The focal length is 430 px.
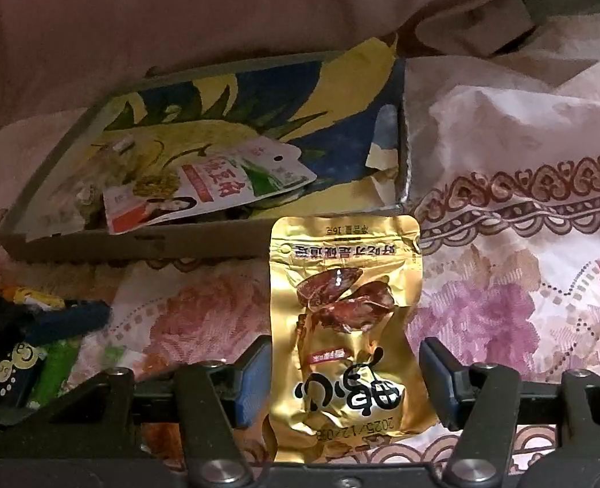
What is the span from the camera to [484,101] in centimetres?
27.7

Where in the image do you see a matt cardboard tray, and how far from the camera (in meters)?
(160,243), 0.284 meters

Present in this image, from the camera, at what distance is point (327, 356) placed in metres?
0.14

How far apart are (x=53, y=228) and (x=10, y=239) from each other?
75mm

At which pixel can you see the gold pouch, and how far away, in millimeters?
(346,330), 142 millimeters

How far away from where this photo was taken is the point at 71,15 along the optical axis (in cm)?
54.5

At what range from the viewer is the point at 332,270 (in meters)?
0.15

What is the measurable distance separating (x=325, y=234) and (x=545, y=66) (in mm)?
367

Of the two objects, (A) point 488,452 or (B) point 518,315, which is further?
(B) point 518,315

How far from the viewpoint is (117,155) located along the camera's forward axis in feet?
1.17

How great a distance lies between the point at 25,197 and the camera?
0.36 meters

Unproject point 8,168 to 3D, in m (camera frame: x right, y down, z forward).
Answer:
(-0.363, -0.091, 0.436)

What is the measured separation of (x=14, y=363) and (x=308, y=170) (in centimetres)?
26.2

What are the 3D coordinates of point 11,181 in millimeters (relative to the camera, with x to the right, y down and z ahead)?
(-333, -70, 409)

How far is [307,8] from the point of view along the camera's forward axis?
0.47 m

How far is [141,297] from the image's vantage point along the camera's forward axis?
28.8 centimetres

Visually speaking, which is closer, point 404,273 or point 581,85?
point 404,273

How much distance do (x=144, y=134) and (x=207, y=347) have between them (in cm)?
28.4

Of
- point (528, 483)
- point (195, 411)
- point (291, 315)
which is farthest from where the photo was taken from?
point (291, 315)
